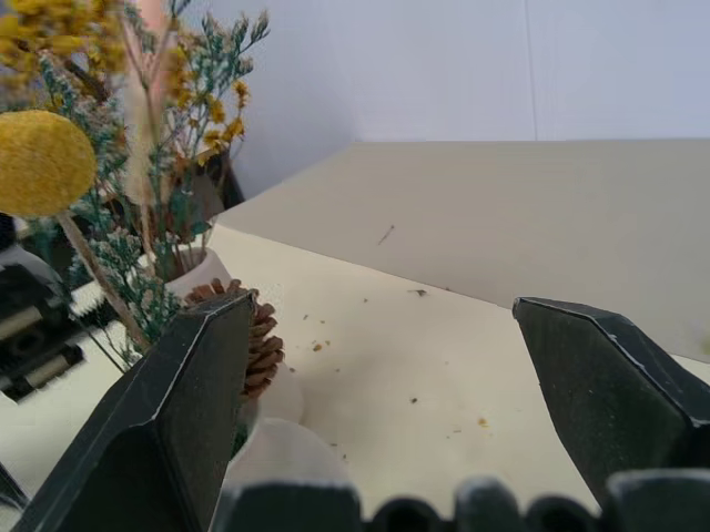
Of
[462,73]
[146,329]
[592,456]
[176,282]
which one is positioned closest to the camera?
[592,456]

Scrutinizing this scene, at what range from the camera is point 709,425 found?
57 mm

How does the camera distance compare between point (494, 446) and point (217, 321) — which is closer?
point (217, 321)

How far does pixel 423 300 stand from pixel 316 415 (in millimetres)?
155

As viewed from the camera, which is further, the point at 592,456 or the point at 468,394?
the point at 468,394

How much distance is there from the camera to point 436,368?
33.5cm

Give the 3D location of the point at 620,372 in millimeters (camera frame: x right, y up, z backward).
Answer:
(43, -17, -68)

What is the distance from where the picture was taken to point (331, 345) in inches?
15.37

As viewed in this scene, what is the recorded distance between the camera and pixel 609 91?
582mm

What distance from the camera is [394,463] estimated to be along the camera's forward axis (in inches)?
10.65

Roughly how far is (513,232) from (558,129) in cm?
28.1

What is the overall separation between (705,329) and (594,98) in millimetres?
420

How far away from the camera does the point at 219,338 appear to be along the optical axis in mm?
79

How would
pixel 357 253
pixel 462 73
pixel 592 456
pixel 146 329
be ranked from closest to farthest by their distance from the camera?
pixel 592 456 → pixel 146 329 → pixel 357 253 → pixel 462 73

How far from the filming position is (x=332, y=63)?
92.1 centimetres

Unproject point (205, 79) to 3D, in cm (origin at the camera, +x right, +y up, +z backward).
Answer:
(-7.9, 10.3, -24.0)

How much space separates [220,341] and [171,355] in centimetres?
1.3

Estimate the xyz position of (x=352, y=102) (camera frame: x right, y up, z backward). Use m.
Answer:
(0.006, 0.349, -0.935)

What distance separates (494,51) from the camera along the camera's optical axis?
66.8 cm

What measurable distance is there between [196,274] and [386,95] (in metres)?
0.711

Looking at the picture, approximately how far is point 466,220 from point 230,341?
48.3cm

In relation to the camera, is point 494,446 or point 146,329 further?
point 494,446

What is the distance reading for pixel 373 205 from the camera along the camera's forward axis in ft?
2.105
